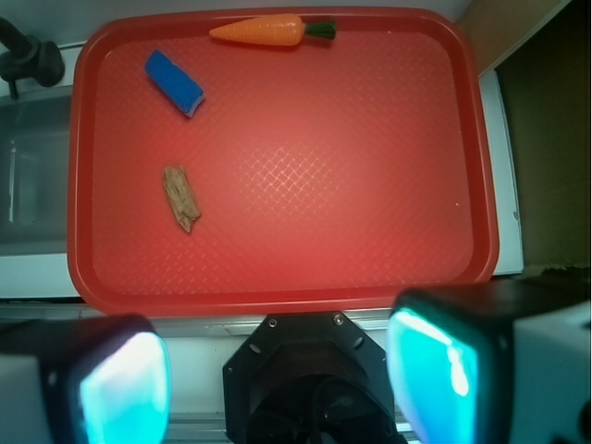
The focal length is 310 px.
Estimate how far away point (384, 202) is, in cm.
29.8
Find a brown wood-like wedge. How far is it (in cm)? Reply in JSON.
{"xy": [181, 197], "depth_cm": 29.1}
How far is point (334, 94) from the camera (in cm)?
30.7
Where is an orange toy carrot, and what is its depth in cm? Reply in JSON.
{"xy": [264, 30], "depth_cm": 29.5}
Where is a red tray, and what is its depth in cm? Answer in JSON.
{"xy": [370, 185], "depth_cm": 29.9}
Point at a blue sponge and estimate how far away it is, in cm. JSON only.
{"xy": [174, 82], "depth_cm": 29.4}
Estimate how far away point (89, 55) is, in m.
0.295
